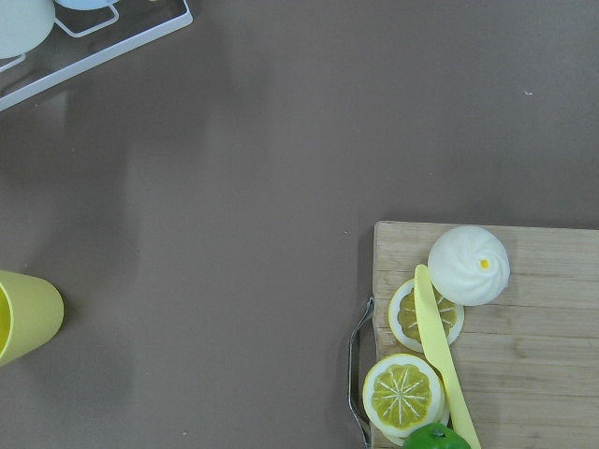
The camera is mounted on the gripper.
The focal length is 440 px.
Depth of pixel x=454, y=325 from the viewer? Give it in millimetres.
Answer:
335 millimetres
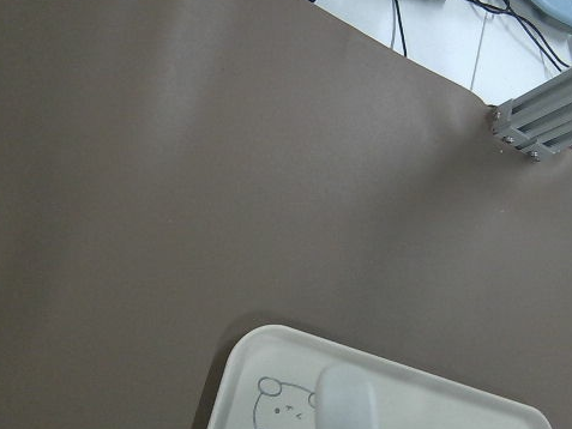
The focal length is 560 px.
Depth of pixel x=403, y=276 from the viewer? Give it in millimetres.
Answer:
459 millimetres
